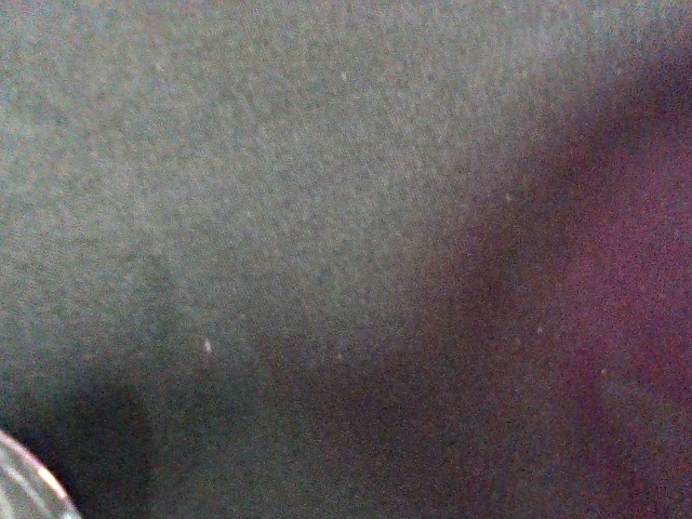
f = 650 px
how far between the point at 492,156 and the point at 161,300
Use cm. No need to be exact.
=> 6 cm
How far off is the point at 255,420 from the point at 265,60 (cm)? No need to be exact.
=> 6 cm
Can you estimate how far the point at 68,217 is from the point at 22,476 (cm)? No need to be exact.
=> 4 cm
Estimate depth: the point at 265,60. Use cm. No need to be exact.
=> 11 cm
